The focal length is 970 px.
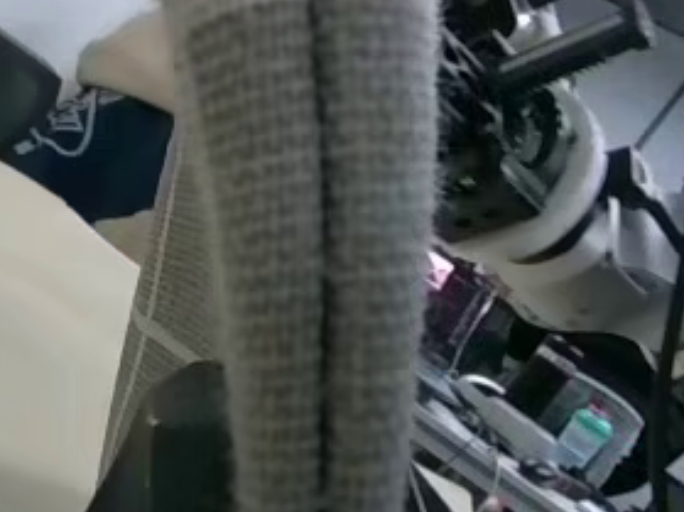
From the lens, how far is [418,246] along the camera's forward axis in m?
0.06

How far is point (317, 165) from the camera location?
59 mm

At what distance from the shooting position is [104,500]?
0.230 ft

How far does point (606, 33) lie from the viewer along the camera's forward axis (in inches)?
12.50

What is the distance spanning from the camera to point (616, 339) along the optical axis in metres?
0.38

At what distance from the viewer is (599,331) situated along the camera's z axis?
37.1cm

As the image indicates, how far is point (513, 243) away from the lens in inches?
13.16

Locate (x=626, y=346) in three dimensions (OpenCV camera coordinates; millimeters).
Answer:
(105, 35, 385)

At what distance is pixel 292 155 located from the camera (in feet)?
0.19

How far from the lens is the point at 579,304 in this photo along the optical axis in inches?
14.16
